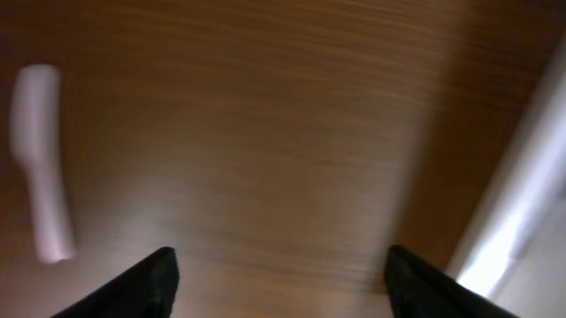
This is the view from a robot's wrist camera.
the spot at pixel (294, 177) distance from lens (inches)	8.6
viewer distance to the spot at pixel (443, 249) (inches)	9.1
the spot at pixel (52, 255) observed depth (inches)	10.0
viewer distance to the spot at pixel (278, 94) (inches)	7.7
measured distance the spot at pixel (443, 249) to the spot at pixel (241, 93) (inches)	7.9
